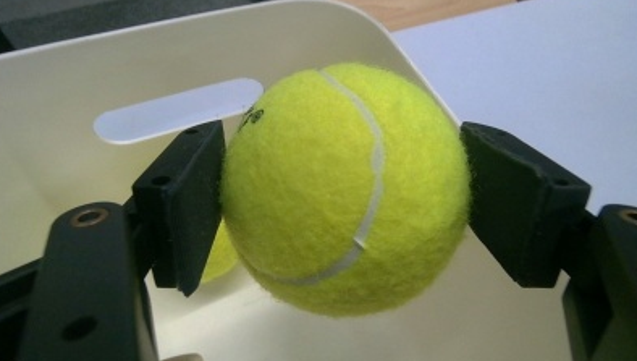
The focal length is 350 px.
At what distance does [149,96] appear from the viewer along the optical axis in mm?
156

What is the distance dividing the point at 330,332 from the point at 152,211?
172 millimetres

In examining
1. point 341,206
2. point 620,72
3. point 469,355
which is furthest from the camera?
point 620,72

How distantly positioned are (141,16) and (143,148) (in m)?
1.456

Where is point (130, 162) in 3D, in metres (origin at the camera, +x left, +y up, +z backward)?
(0.095, 0.009, -0.176)

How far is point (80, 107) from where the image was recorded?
14.5cm

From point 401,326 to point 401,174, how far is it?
6.63 inches

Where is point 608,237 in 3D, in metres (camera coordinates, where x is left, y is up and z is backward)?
(-0.055, -0.011, -0.066)

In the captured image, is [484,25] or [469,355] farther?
[484,25]

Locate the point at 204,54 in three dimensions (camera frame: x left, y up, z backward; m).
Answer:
(0.050, 0.055, -0.152)

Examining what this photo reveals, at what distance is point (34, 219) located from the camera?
170mm

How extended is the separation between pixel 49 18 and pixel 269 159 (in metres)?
1.699

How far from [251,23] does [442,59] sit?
0.250m

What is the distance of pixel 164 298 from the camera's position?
0.219 m

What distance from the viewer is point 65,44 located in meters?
0.125

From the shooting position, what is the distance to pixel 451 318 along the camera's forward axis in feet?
0.589

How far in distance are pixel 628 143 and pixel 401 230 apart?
1.147 feet

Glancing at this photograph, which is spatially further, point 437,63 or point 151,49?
point 437,63

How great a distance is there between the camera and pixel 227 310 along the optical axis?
220 millimetres

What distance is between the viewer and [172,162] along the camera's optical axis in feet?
0.278

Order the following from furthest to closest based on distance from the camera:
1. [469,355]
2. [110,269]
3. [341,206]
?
[469,355], [341,206], [110,269]

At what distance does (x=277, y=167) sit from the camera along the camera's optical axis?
8.4 centimetres

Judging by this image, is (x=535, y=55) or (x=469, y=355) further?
(x=535, y=55)
